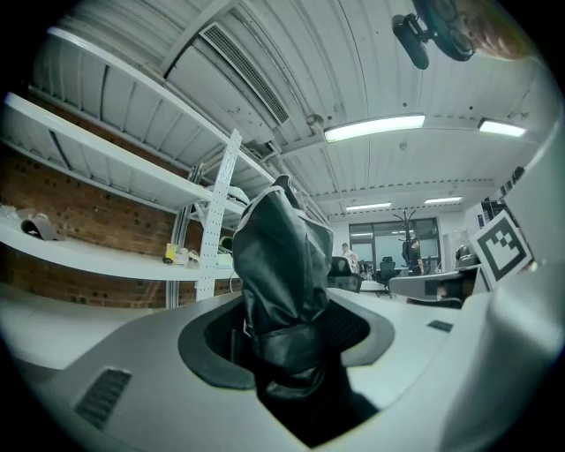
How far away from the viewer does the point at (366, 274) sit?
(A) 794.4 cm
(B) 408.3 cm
(B) 408.3 cm
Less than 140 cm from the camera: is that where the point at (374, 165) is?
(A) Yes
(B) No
(B) No
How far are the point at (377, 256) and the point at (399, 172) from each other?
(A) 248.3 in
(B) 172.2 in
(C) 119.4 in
(C) 119.4 in
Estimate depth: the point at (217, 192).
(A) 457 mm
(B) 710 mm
(B) 710 mm
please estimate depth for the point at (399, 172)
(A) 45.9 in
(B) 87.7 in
(B) 87.7 in
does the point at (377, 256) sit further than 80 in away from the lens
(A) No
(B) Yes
(B) Yes
